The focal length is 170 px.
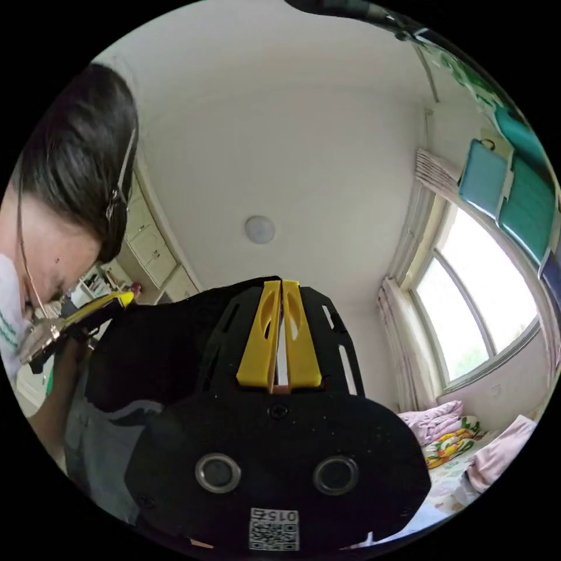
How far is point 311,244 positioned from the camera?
8.660ft

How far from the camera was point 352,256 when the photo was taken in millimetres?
2735

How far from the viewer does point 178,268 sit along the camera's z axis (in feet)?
9.23

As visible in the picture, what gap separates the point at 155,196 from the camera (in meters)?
2.05

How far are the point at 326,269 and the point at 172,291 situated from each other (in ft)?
9.37

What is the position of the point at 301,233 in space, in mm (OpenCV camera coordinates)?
(359, -803, 2509)

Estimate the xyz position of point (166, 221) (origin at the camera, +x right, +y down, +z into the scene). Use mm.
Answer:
(-1943, -1098, 2390)

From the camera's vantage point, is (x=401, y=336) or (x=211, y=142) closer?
(x=211, y=142)

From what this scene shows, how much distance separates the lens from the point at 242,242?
2.68 metres

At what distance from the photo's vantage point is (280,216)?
7.673 feet

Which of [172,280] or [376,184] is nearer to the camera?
[376,184]

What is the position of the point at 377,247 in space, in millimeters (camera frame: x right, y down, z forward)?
(1723, -650, 2553)

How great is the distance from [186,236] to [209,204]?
2.637 feet

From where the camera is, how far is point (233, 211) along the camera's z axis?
7.581 feet

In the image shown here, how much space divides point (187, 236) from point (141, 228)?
83.5 cm

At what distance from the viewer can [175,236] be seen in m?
2.62

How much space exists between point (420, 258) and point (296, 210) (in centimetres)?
220.9

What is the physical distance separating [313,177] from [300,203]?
40.4cm

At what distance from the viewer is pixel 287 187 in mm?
2038

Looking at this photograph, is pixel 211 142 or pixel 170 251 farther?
pixel 170 251

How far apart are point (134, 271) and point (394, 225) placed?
4396 mm
